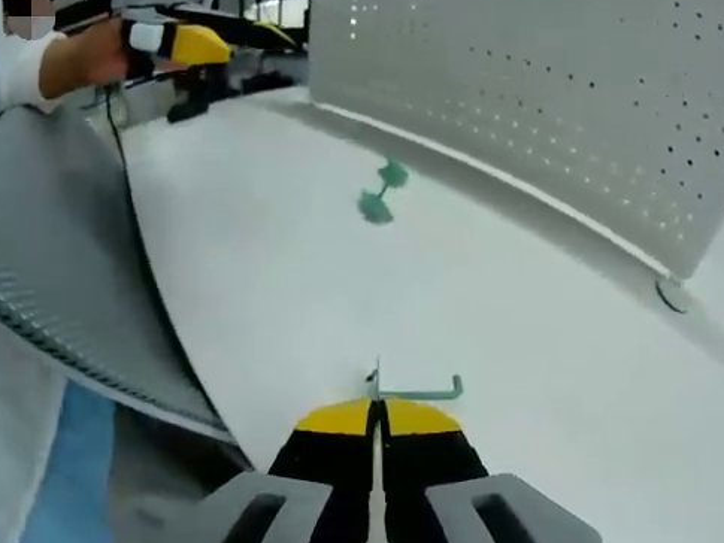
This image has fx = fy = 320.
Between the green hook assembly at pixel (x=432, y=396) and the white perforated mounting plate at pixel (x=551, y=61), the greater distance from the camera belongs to the white perforated mounting plate.
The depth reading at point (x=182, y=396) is 137 millimeters.
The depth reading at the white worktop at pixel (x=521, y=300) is 204 millimeters.
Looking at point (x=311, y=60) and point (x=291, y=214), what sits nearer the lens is point (x=291, y=214).
